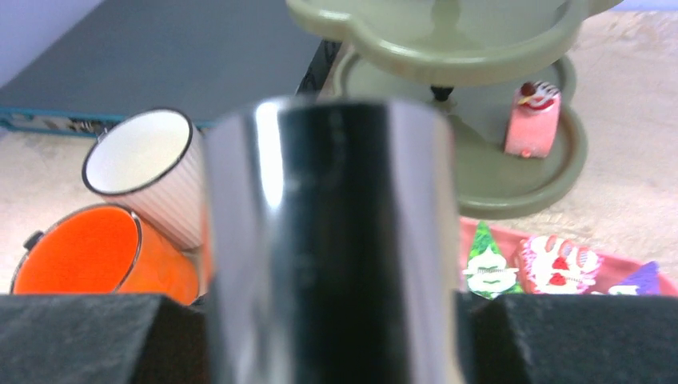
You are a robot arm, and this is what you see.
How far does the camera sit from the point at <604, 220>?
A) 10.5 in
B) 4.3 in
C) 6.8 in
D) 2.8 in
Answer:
A)
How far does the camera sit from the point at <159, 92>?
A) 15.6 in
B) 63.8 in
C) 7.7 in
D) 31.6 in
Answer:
A)
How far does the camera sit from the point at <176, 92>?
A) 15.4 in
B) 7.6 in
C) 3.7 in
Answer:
A)
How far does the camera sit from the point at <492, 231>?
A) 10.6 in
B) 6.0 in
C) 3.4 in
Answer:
A)
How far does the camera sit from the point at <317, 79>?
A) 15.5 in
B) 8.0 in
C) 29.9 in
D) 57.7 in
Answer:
A)
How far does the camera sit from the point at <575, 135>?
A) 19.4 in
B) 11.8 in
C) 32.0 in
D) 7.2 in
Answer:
B)
